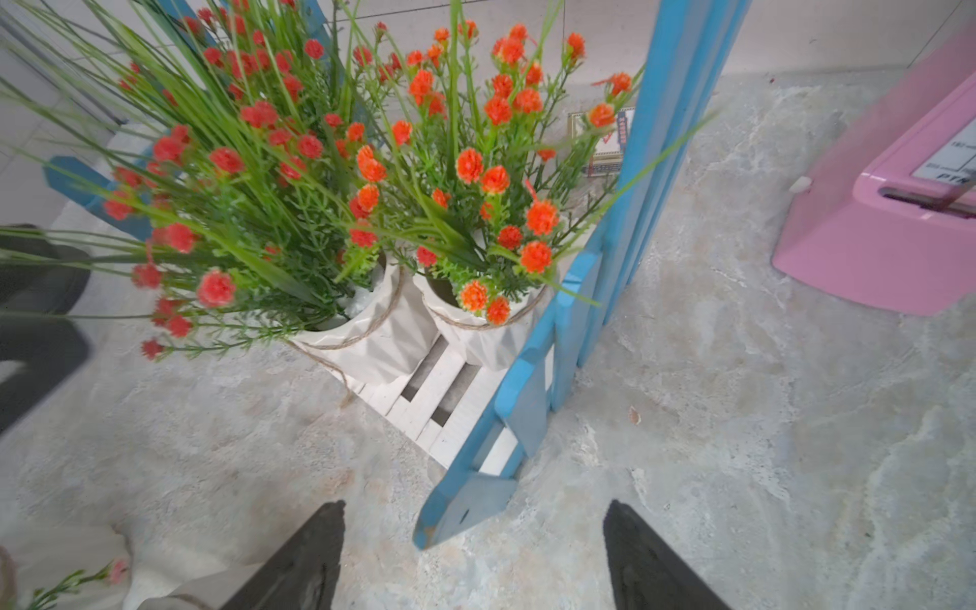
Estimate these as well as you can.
**to get to the pink metronome, which way does the gripper go and how far on each axis
[a] left: 23 cm, then up: 4 cm, then forward: 14 cm [b] right: 23 cm, then up: 4 cm, then forward: 14 cm [c] left: 23 cm, then down: 4 cm, then forward: 14 cm [d] right: 23 cm, then down: 4 cm, then forward: 14 cm**
[b]

**How far away along the pointing direction is the white pot at (377, 350) from the gripper fingertips?
[a] 23 cm [b] 8 cm [c] 13 cm**
[c]

**What direction, left or right, puts the gripper in line with the white pot at (377, 350)?
[a] right [b] left**
[b]

